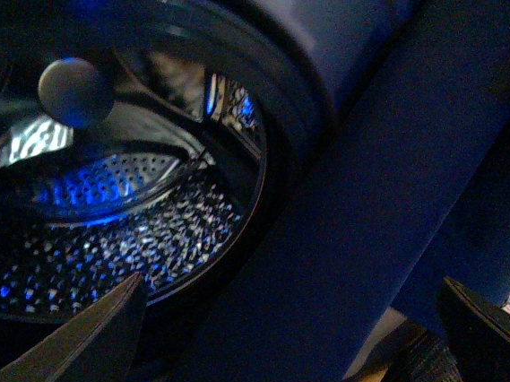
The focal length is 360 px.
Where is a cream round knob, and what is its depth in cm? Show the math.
Pixel: (74, 90)
Endpoints: (58, 122), (92, 65)
Span in pixels = √((92 − 58)² + (122 − 65)²) = 66 px
Real span ≈ 10.5 cm
Depth = focal length × real span ÷ span in pixels = 360 × 10.5 ÷ 66 = 57.3 cm
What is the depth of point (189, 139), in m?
0.716
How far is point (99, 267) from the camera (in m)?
0.593
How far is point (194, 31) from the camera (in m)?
0.201
